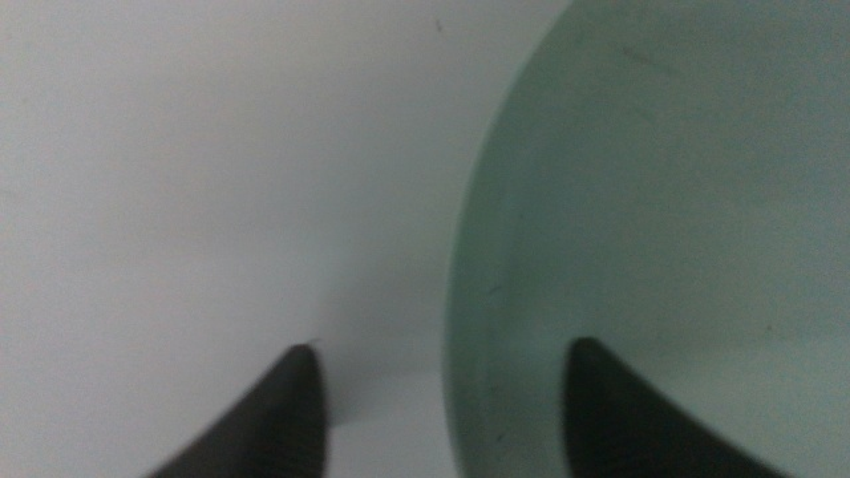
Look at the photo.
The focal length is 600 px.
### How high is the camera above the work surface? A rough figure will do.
14 centimeters

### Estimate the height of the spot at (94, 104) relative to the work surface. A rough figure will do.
0 centimeters

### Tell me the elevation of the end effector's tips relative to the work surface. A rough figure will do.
2 centimeters

